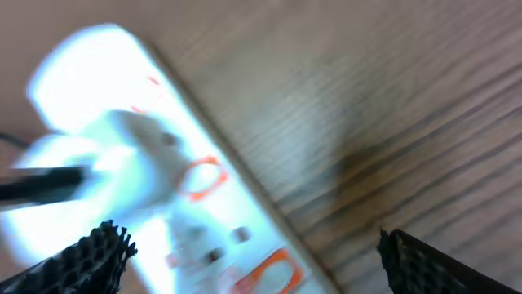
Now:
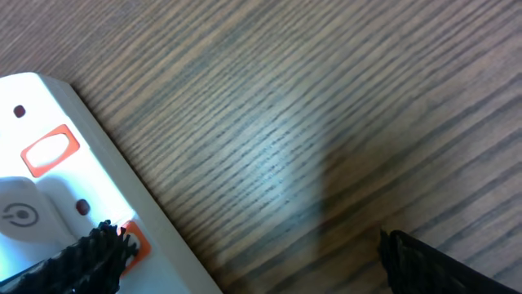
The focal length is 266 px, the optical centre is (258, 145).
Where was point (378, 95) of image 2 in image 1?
[427, 53]
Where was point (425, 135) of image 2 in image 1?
[467, 87]
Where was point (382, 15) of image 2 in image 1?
out of view
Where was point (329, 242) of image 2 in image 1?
[376, 177]
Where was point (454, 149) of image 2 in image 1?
[493, 99]
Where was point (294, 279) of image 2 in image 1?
[343, 208]
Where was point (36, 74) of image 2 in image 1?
[122, 27]
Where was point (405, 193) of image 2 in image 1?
[446, 137]
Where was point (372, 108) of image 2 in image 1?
[421, 63]
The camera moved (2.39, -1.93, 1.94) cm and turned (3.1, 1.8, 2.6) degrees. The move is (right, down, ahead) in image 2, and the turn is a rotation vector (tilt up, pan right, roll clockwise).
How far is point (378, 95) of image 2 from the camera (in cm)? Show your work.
In image 1: (427, 53)
Lens distortion: small
Corrected for the turn = (427, 53) rotated by (-3.1, -1.8, -2.6) degrees = (409, 63)
Disparity in y = 63 - 95 = -32 px
Pixels from centre = 63 - 145 = -82 px
Depth = (focal length · move down - pixels from centre · move ahead) / disparity = (266 · (-1.93) - (-82) · 1.94) / (-32) = (-513.38 - (-159.08)) / (-32) = -354.3 / (-32) = 11.1 cm
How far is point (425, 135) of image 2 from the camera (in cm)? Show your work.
In image 1: (467, 87)
Lens distortion: small
Corrected for the turn = (467, 87) rotated by (-3.1, -1.8, -2.6) degrees = (449, 94)
Disparity in y = 94 - 135 = -41 px
Pixels from centre = 94 - 145 = -51 px
Depth = (focal length · move down - pixels from centre · move ahead) / disparity = (266 · (-1.93) - (-51) · 1.94) / (-41) = (-513.38 - (-98.94)) / (-41) = -414.44 / (-41) = 10.1 cm
